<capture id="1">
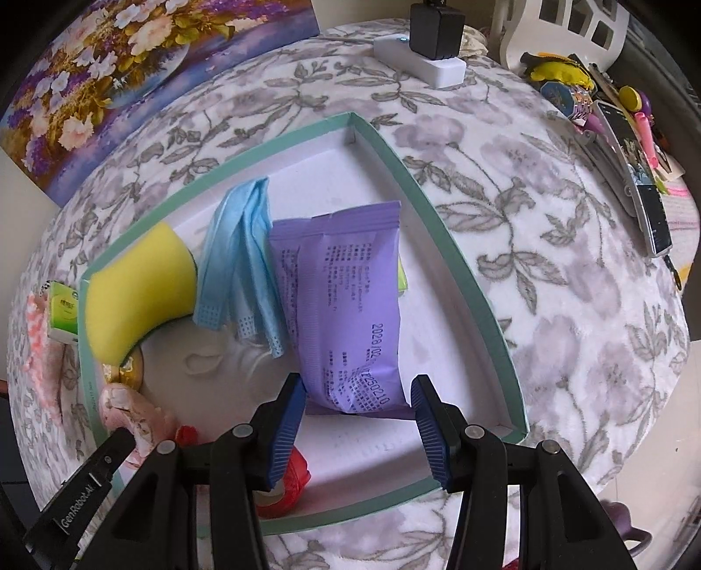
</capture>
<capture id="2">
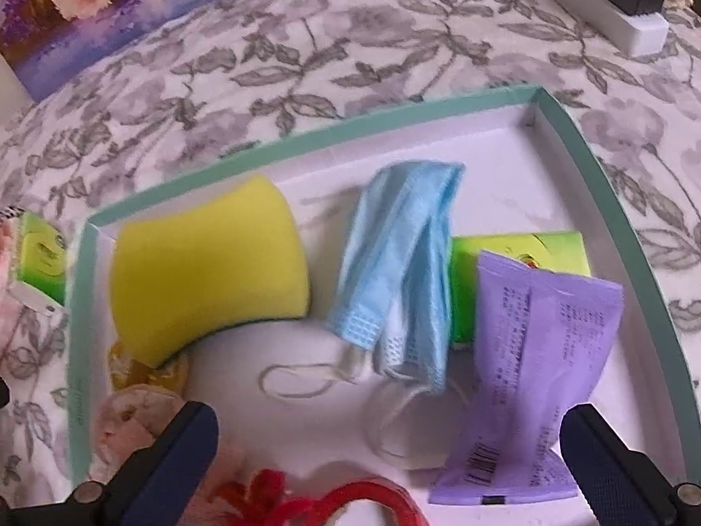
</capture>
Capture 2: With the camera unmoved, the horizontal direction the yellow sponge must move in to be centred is right.
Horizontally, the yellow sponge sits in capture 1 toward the left.
